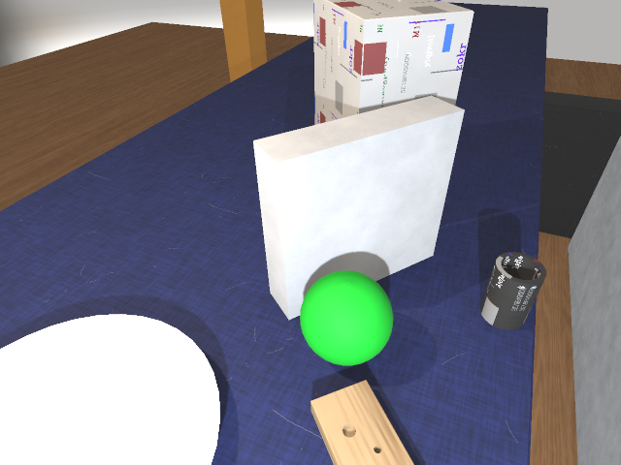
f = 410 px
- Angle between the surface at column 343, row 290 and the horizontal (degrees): 9
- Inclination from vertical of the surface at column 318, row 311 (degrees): 42
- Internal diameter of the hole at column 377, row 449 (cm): 0.5
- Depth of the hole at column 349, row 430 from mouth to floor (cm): 0.3
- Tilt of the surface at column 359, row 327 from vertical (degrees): 37
